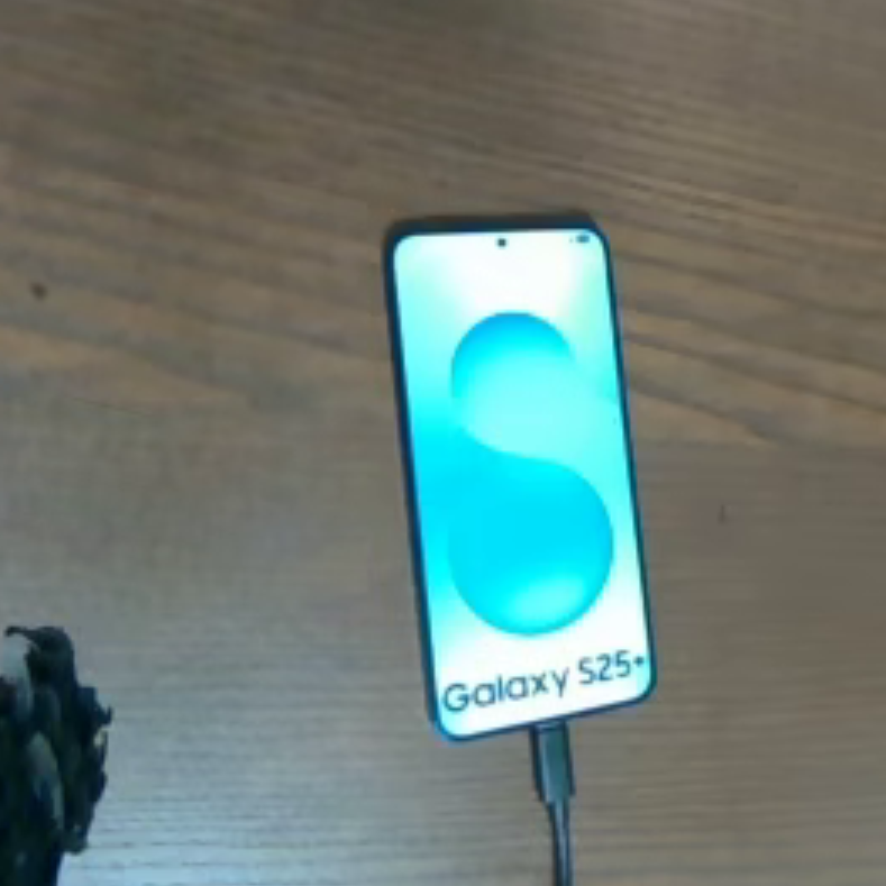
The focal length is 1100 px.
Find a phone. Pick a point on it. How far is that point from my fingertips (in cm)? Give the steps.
Where the fingertips would meet: pixel (580, 746), depth ~ 9.5 cm
Phone: pixel (503, 328), depth ~ 34.7 cm
Forward = object depth - fingertip depth = 34.7 - 9.5 = 25.2 cm
Right of the fingertips ~ -2.7 cm
Down from the fingertips ~ -4.3 cm
Total distance = sqrt(forward**2 + right**2 + down**2) = sqrt(25.2**2 + (-2.7)**2 + (-4.3)**2) = 25.7 cm
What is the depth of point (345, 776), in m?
0.324
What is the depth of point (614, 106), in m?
0.384
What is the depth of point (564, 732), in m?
0.349
